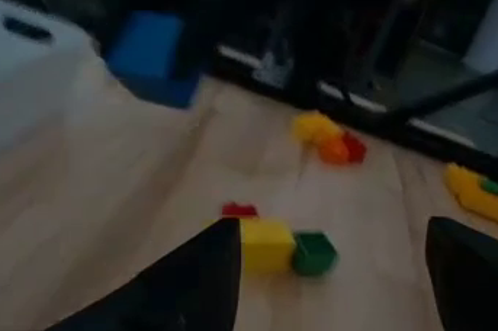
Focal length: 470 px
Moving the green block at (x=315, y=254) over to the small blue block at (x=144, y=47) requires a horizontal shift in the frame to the left.
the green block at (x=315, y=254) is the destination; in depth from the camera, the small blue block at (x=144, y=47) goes farther
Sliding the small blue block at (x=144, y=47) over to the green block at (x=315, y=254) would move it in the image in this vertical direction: down.
